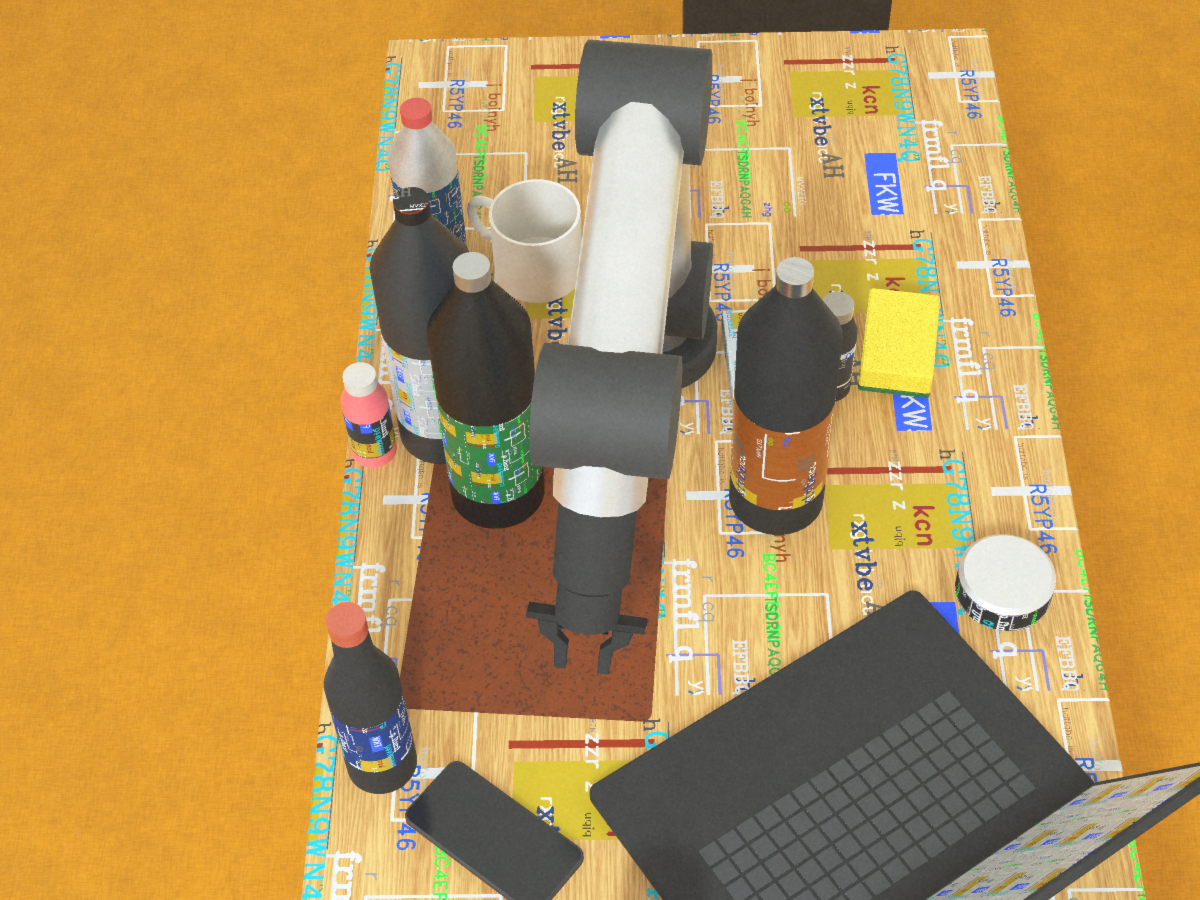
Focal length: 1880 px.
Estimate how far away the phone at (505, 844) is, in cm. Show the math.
True span ≈ 14.2 cm
Endpoints: (428, 787), (561, 886)
Span in the image = sqrt((561 - 428)^2 + (886 - 787)^2) = 166 px
Distance = focal length * true span / span in the image = 1880 * 14.2 / 166 = 160.8 cm
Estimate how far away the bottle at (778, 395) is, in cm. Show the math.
True span ≈ 8.5 cm
Endpoints: (734, 392), (835, 399)
Span in the image = sqrt((835 - 734)^2 + (399 - 392)^2) = 101 px
Distance = focal length * true span / span in the image = 1880 * 8.5 / 101 = 158.2 cm
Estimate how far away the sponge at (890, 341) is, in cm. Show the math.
True span ≈ 6.8 cm
Endpoints: (864, 338), (935, 347)
Span in the image = sqrt((935 - 864)^2 + (347 - 338)^2) = 72 px
Distance = focal length * true span / span in the image = 1880 * 6.8 / 72 = 177.6 cm
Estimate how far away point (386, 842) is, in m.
1.556
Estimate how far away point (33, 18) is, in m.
3.208
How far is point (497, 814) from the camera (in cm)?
155.9
